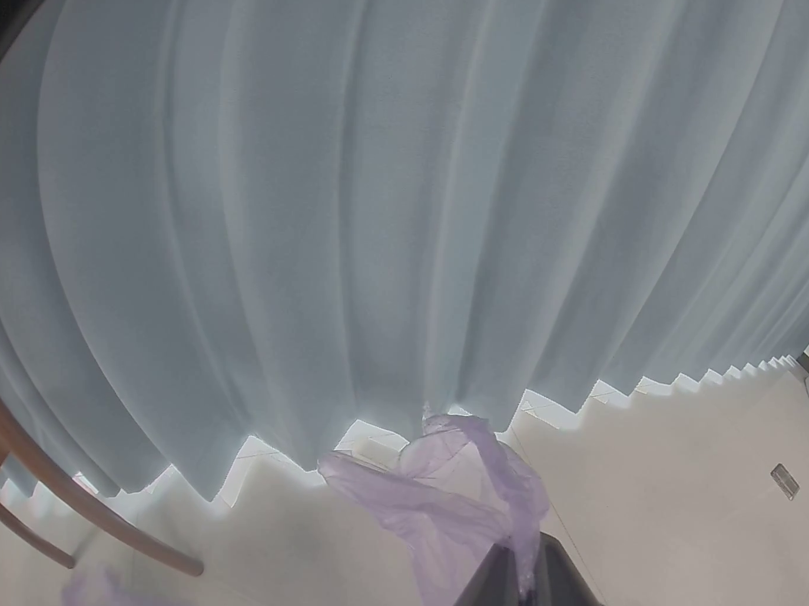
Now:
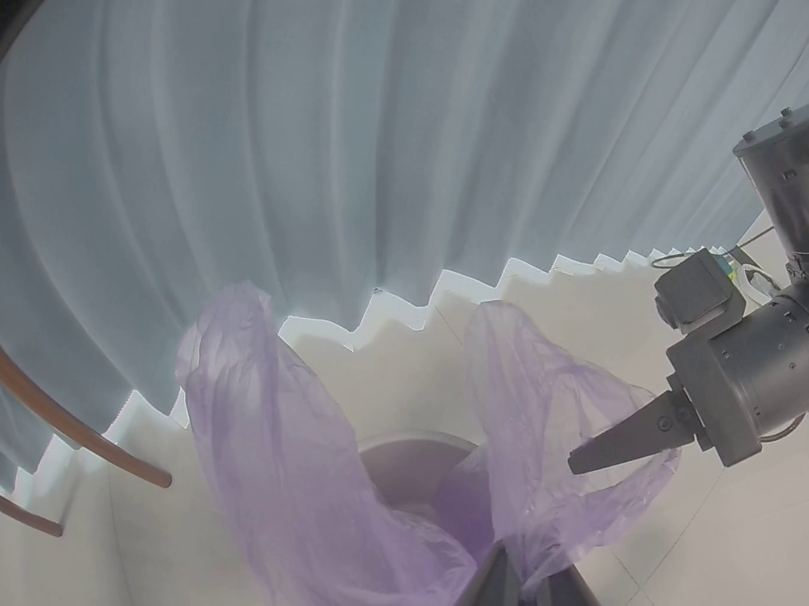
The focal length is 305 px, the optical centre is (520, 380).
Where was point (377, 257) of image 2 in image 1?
[460, 377]
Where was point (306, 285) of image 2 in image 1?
[381, 396]
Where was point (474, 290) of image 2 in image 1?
[554, 414]
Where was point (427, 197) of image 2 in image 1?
[528, 327]
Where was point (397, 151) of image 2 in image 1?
[502, 274]
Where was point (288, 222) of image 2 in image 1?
[371, 333]
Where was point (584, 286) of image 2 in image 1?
[663, 409]
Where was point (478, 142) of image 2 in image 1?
[583, 266]
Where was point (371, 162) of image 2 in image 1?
[471, 281]
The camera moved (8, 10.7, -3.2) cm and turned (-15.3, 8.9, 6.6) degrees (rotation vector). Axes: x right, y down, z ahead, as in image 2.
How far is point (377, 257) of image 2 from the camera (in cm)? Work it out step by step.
In image 1: (460, 377)
Lens distortion: too large to triangulate
Depth: about 53.9 cm
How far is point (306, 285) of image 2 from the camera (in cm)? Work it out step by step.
In image 1: (381, 396)
Lens distortion: too large to triangulate
Depth: about 47.3 cm
